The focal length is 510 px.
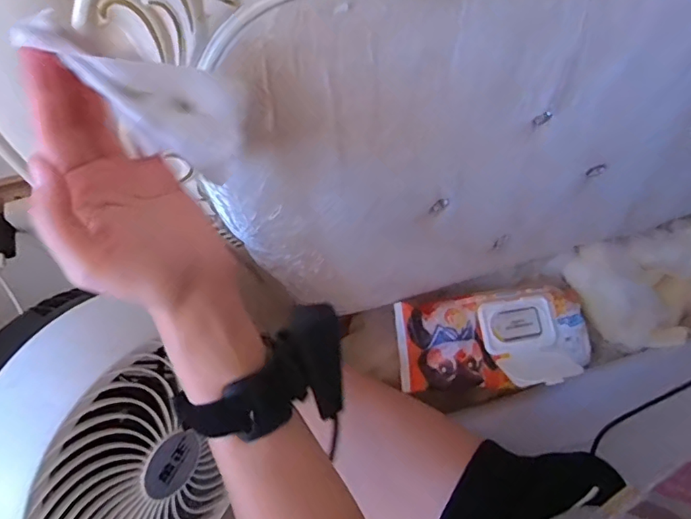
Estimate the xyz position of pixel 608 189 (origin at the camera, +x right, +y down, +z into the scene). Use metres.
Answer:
(0.329, -0.088, 0.647)

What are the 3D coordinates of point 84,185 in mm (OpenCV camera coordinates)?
(-131, -37, 254)

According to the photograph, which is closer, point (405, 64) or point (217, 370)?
point (217, 370)

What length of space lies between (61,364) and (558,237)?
60.0 cm

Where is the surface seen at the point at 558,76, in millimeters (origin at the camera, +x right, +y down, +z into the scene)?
(186, -160, 450)

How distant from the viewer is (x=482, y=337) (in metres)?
0.635

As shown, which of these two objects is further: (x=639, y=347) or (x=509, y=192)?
(x=639, y=347)

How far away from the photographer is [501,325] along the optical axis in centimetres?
64.6

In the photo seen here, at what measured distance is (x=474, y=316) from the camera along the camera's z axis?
639 millimetres

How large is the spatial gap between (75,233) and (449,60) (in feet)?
0.916

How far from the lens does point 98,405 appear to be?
33.2 cm

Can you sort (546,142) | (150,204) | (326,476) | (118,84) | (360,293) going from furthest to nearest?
(360,293) → (546,142) → (326,476) → (150,204) → (118,84)

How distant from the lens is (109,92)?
0.815ft

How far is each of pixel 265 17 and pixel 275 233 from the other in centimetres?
19.0

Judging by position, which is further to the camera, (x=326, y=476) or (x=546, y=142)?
(x=546, y=142)

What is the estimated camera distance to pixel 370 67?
1.162ft

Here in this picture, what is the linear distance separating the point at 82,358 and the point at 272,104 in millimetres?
208

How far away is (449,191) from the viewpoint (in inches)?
20.73

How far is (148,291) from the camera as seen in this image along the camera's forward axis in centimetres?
24.4

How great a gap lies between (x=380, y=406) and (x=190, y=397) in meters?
0.303

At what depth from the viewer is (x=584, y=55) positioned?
1.445 ft

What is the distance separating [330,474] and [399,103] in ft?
0.877

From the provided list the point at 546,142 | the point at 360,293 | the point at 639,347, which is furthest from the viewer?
the point at 639,347
